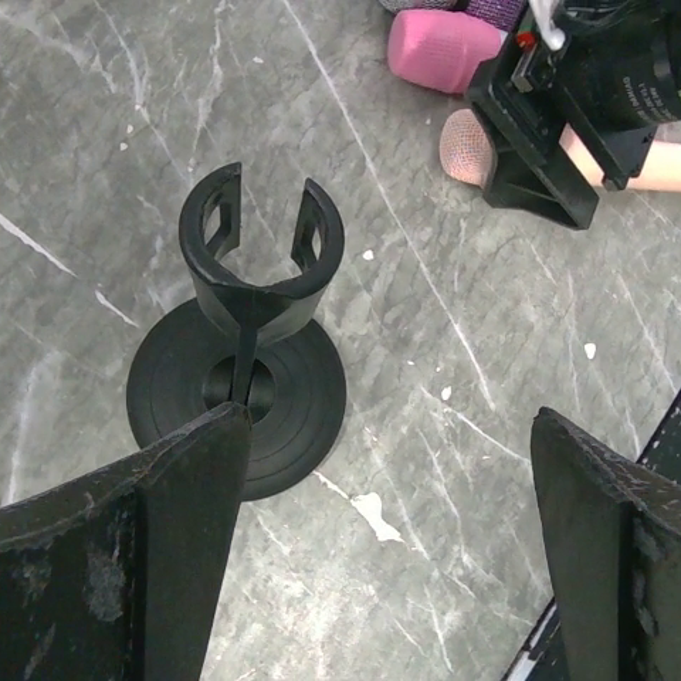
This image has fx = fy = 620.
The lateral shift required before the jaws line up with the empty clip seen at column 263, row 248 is 8.1 cm to the left.
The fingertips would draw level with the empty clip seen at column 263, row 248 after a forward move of 17.9 cm.
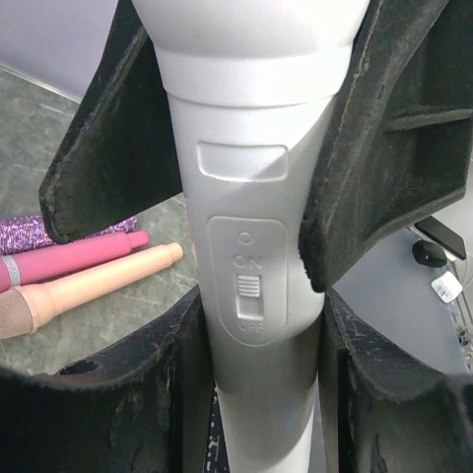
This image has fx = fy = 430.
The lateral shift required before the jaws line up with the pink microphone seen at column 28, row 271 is 26.3 cm to the left.
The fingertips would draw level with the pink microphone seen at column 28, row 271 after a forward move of 16.6 cm.
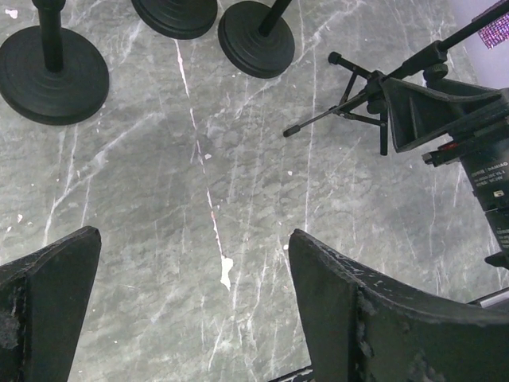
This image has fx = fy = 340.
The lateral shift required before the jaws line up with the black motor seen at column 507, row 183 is 26.1 cm to the right.
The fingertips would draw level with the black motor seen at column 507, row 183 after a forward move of 11.1 cm.
